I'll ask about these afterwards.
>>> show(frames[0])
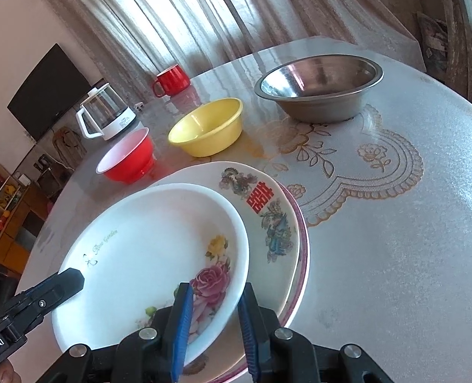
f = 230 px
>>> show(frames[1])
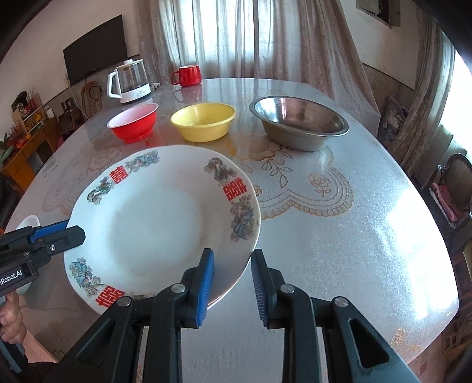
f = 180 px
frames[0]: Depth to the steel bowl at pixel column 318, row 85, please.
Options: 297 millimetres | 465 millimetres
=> 297 millimetres
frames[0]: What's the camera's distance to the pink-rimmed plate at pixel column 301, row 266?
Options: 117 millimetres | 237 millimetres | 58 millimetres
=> 117 millimetres
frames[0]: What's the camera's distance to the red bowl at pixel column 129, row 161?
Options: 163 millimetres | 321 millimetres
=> 321 millimetres
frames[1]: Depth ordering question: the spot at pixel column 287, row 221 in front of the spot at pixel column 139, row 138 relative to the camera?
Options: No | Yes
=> Yes
